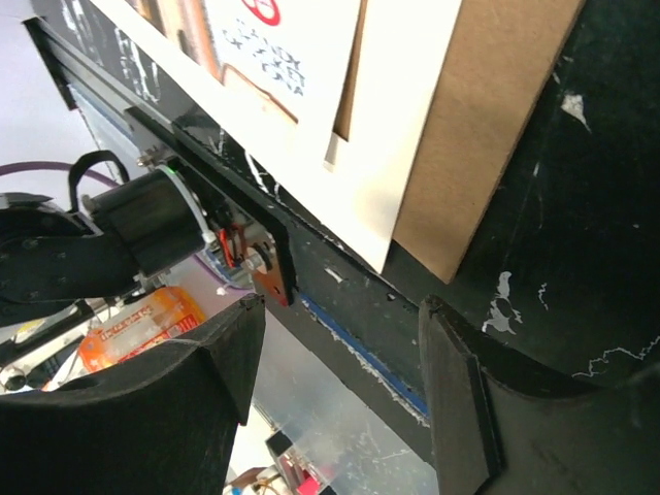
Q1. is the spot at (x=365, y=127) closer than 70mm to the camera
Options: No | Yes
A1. No

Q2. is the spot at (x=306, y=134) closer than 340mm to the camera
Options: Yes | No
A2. Yes

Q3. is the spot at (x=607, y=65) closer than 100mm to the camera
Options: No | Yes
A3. Yes

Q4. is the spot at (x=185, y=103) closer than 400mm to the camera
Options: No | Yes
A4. Yes

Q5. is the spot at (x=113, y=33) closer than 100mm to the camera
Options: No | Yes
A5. No

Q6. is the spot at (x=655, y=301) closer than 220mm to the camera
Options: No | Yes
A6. Yes

